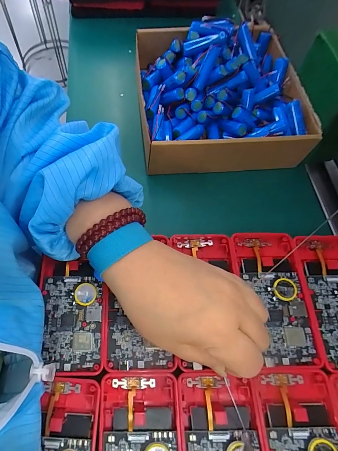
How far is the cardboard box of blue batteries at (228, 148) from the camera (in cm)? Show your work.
Edge pixels: (139, 118), (319, 118)
Real size ~ 22.8 cm
Size in pixels = 319 - 139 = 180 px
Focal length ~ 280 px
Depth = focal length * real size / size in pixels = 280 * 22.8 / 180 = 35.5 cm
